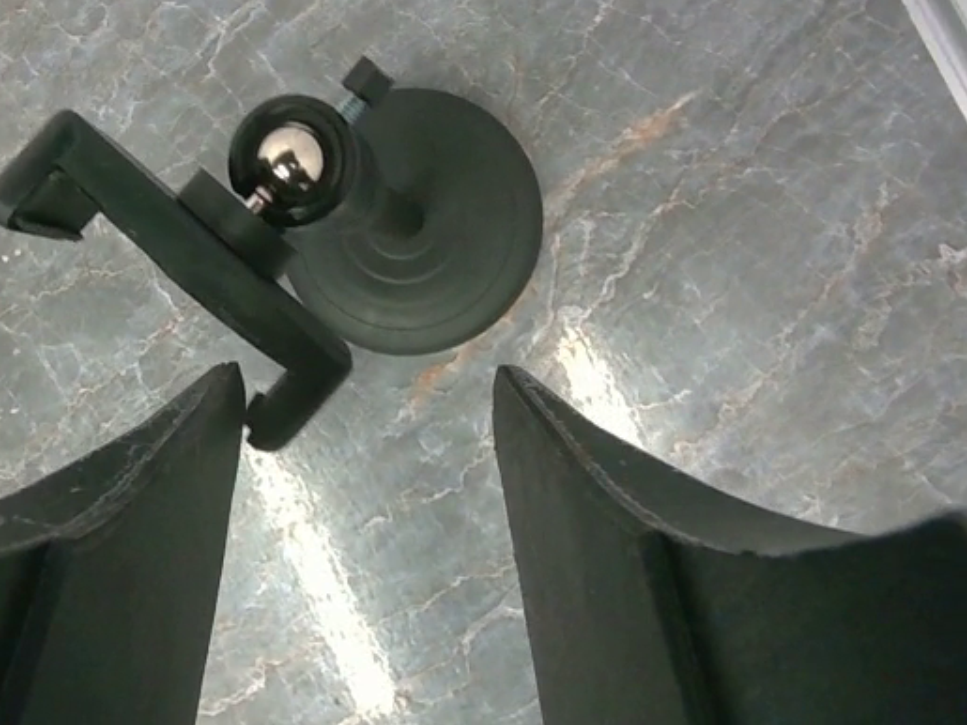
gap fingertips the phone stand at x=410, y=269:
15.6 cm.
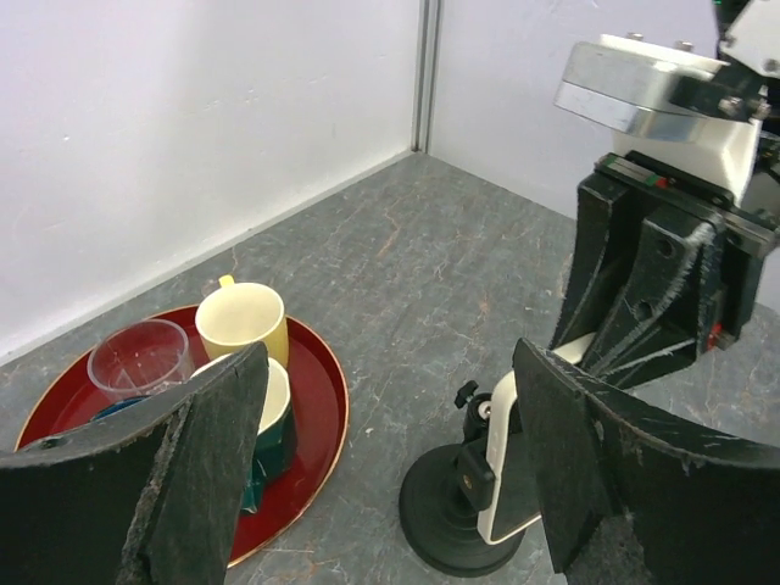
gap fingertips the stand at x=453, y=518:
30.4 cm.
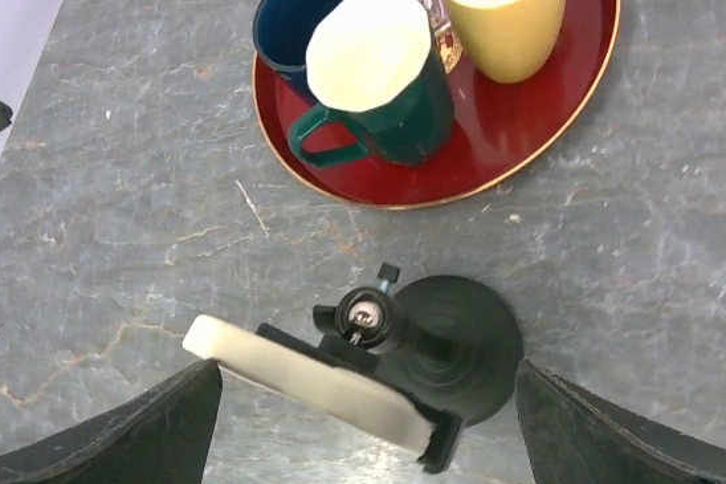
gap fingertips the phone stand at x=468, y=338:
22.8 cm.
